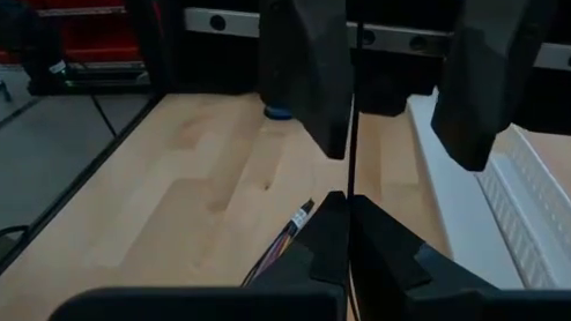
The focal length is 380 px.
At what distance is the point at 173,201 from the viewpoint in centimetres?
45.3

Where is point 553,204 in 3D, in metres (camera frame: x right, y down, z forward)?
(0.247, 0.041, 0.331)

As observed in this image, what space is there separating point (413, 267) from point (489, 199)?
358 mm

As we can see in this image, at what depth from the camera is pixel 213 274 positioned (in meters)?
0.36

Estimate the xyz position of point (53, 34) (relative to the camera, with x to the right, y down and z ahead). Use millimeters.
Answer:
(-434, -238, 724)

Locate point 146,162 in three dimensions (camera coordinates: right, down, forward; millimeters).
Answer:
(-188, 2, 525)

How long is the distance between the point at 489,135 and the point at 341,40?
0.05 m

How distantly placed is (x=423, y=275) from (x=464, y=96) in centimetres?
6.0

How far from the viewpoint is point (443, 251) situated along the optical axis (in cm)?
34.8

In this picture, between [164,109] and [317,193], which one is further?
[164,109]

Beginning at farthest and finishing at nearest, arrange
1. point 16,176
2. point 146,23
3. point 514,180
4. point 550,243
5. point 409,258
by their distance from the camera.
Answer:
point 16,176 → point 146,23 → point 514,180 → point 550,243 → point 409,258

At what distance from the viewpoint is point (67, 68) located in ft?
2.46

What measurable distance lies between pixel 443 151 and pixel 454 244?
142 mm

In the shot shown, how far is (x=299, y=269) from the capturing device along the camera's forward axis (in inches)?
2.56

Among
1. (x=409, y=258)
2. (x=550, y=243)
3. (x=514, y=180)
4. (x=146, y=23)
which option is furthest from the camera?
(x=146, y=23)

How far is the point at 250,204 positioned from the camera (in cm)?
43.3

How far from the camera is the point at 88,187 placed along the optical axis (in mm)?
497

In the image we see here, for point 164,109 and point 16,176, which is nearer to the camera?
point 164,109

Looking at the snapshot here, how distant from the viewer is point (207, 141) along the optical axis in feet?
1.79

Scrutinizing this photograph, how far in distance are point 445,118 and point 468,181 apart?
12.80 inches

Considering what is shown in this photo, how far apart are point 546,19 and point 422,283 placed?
4.51 inches

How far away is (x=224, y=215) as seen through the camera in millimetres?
425
